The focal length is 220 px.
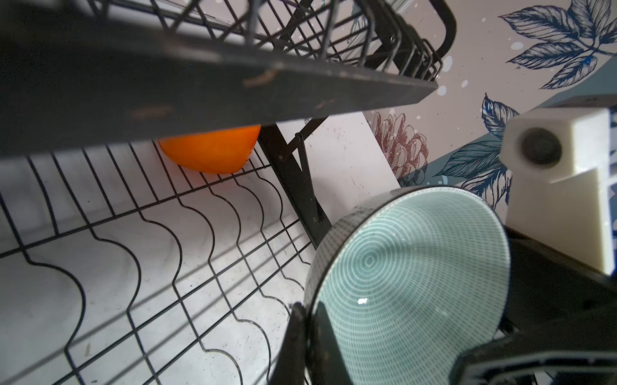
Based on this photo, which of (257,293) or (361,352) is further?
(257,293)

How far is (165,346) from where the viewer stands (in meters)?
0.187

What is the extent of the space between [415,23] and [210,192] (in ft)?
2.308

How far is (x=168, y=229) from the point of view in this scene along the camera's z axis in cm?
20.9

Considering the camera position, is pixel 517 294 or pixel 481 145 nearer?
pixel 517 294

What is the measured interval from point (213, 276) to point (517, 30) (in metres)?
0.743

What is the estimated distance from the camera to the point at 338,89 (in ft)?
0.209

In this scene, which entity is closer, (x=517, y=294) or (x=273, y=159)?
(x=517, y=294)

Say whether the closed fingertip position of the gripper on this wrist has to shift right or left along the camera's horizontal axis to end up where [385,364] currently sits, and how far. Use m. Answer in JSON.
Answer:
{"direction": "right", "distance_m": 0.047}

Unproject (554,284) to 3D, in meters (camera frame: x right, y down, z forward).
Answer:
(0.132, 0.049, 0.116)

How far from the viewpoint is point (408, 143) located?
0.686m

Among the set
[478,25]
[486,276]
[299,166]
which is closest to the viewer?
[486,276]

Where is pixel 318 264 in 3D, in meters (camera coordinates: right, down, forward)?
(0.005, 0.030, 0.092)

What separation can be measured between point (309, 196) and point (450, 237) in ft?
0.629

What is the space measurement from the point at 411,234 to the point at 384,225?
1.9cm

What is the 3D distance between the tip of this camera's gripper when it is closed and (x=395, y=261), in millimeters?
78

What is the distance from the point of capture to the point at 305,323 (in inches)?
3.19

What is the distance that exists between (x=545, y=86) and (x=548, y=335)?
0.627 meters

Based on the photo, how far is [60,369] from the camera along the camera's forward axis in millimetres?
150

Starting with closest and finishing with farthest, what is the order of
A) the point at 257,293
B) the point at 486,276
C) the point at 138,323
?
1. the point at 486,276
2. the point at 138,323
3. the point at 257,293

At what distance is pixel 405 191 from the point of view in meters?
0.101

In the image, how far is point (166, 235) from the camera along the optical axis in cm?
20.7

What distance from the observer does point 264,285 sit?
0.829 ft

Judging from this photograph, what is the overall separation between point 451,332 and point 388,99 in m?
0.132

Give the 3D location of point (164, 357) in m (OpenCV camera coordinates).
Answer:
(-0.122, 0.136, 0.184)

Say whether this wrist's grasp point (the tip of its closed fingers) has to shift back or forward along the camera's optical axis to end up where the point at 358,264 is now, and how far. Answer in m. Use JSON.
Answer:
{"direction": "forward", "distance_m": 0.044}

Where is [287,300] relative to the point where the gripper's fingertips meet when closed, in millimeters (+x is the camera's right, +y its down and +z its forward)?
(-24, 80, 176)
